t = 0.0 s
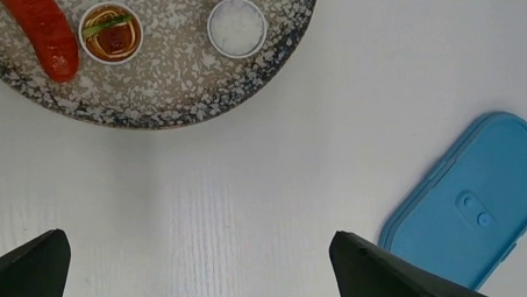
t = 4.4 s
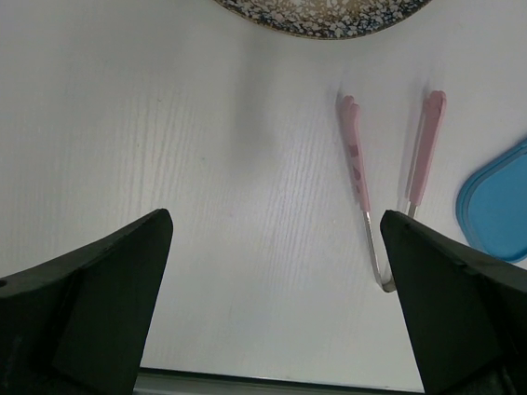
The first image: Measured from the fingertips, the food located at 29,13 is 22.1 centimeters away.
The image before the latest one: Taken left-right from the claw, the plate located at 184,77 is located 1.7 centimeters left.
